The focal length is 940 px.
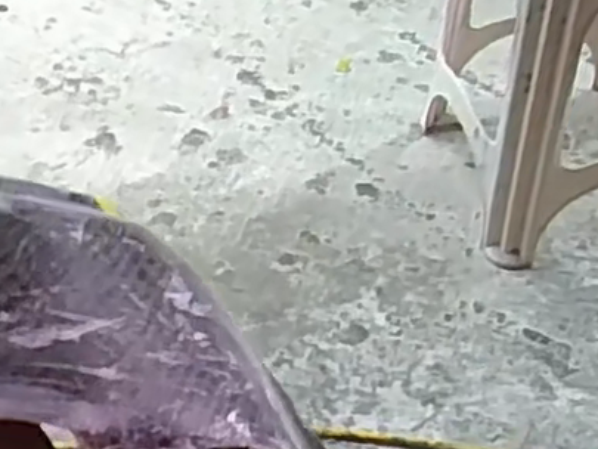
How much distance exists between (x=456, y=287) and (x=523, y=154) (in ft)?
0.657

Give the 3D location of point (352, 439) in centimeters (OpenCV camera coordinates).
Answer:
(6.1, 24.5, 107.6)

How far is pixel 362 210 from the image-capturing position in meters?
1.361

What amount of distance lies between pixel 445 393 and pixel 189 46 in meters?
0.887

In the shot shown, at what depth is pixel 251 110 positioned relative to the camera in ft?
5.098

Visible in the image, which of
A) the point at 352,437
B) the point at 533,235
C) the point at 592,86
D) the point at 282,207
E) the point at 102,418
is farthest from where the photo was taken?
the point at 592,86

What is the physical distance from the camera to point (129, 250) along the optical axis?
0.298 m

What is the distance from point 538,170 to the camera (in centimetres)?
117.9

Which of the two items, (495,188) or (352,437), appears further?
(495,188)

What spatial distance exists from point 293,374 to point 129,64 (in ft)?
2.501

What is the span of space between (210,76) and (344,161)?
0.339 m

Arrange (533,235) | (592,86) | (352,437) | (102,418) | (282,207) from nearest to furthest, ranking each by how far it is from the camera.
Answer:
(102,418), (352,437), (533,235), (282,207), (592,86)

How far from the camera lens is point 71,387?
260 mm

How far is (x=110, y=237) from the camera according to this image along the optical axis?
29.5 centimetres

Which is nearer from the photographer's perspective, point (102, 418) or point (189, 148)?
point (102, 418)

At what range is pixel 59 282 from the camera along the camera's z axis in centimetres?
27.1

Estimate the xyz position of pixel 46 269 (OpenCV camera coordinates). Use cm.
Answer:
(-7.2, 1.3, 27.2)

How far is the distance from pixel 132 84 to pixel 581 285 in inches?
32.65

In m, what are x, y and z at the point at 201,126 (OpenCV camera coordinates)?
(-0.157, -0.159, 1.526)

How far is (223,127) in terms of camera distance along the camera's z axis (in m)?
1.513

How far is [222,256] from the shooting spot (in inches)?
50.81

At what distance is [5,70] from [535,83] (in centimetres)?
97.5

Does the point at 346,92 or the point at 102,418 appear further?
the point at 346,92
